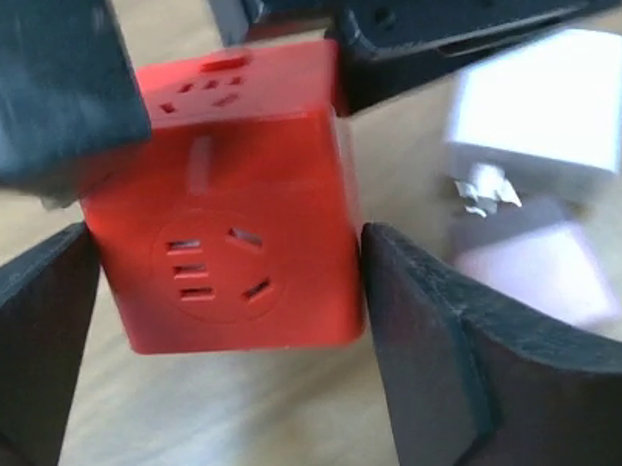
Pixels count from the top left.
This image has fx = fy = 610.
1. Should a stitched panorama frame go on the right or left edge to reveal more space on the white plug at 545,104's side of the gripper?
right
2. Moving the mauve cube at 528,269 the least distance sideways to touch a side border, which border, right or left, would it touch?
right
3. For a loop over y counting down from height-1 in top-left-origin pixel coordinates, which is reached first, the mauve cube at 528,269 or the white plug at 545,104?
the mauve cube
4. If the photo were read like a map with north at the top, which of the mauve cube at 528,269 or the white plug at 545,104 would be further north?
the white plug
5. Would cropping away the right half of the photo leave the mauve cube at 528,269 in it?
no
6. A card covers exactly one half of the image, right or left. Which half must it be if the white plug at 545,104 is showing?
left
